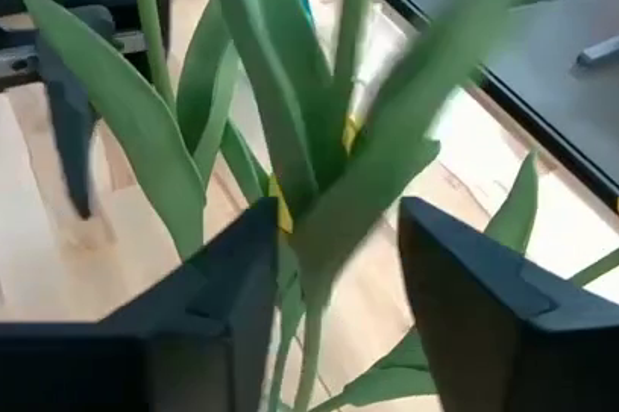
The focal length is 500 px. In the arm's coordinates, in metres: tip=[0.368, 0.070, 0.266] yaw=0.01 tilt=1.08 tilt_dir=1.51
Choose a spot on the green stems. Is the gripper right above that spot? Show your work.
Green stems: pixel (305, 118)
Where the gripper would land: (338, 252)
Offset right in the picture ~ -0.012 m
Offset up in the picture ~ 0.018 m
Picture right, in the arm's axes = (cos(yaw), sin(yaw)) = (cos(0.01), sin(0.01)) = (1.000, 0.010)
Picture up, in the arm's axes = (-sin(yaw), cos(yaw)) = (-0.010, 1.000)
Move = offset right * picture right + offset up * picture up = -0.012 * (1.000, 0.010) + 0.018 * (-0.010, 1.000) = (-0.012, 0.018) m
New position = tip + move = (0.368, 0.070) + (-0.012, 0.018) = (0.356, 0.088) m
Distance to move = sqrt((-0.012)**2 + 0.018**2) = 0.022 m
Lined up (within 0.02 m)? 0.022 >= 0.02, so no
